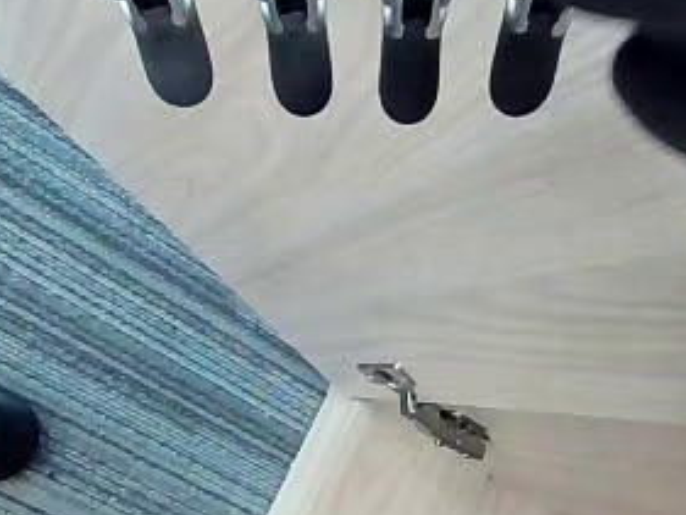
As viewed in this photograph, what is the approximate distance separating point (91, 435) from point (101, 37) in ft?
1.06

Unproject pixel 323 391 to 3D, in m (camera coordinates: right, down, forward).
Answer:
(-0.016, 0.119, 0.664)

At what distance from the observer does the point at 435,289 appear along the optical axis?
365mm

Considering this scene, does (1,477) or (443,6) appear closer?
(443,6)

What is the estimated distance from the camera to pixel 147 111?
0.42m

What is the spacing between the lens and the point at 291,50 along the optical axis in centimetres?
16.4

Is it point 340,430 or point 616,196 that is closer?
point 616,196

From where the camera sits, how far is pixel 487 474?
2.069 ft

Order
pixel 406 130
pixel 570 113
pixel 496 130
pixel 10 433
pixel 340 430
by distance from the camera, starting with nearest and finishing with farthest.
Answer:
pixel 570 113 → pixel 496 130 → pixel 406 130 → pixel 10 433 → pixel 340 430

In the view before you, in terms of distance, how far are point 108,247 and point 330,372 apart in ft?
0.67

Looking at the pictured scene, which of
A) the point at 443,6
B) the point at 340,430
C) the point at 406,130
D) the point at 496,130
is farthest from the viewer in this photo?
the point at 340,430

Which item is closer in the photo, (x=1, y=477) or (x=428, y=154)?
(x=428, y=154)

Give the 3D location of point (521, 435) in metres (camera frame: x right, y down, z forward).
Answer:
(0.115, 0.113, 0.471)

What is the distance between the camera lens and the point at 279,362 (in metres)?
0.65

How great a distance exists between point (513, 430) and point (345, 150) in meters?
0.25

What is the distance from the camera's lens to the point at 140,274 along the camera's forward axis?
612mm

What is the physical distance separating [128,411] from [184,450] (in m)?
0.06

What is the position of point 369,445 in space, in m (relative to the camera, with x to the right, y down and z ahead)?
(0.023, 0.150, 0.595)

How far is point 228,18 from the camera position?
298 millimetres

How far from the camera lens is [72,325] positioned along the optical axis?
1.924 feet

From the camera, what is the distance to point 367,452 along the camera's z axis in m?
0.59

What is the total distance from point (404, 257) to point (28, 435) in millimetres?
350

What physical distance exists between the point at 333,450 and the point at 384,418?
0.05 m
